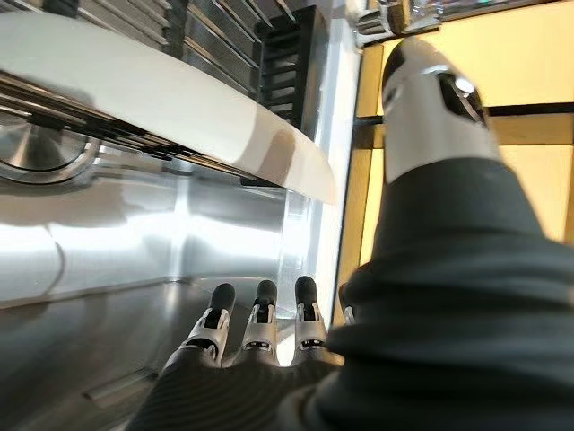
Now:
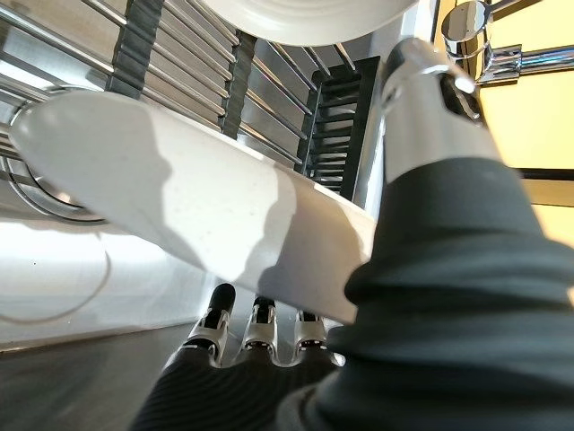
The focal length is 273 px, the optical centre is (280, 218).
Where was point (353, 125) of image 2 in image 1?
[296, 75]
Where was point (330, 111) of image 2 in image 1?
[275, 63]
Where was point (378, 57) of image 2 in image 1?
[314, 7]
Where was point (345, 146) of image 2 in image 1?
[290, 97]
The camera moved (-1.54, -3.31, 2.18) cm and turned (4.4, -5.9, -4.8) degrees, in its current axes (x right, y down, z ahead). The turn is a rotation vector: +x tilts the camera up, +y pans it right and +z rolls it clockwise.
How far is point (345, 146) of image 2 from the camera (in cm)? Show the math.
Same point in image 1: (290, 97)
Lens distortion: small
With the camera's turn undone = (290, 97) rotated by (-4.4, 5.9, 4.8) degrees = (327, 123)
Shift in y = 123 − 146 = -23 px
Pixels from centre = 123 − 218 = -95 px
Depth = (focal length × move down − pixels from centre × move ahead) / shift = (273 × (-3.31) − (-95) × 2.18) / (-23) = (-903.63 − (-207.1)) / (-23) = -696.53 / (-23) = 30.3 cm
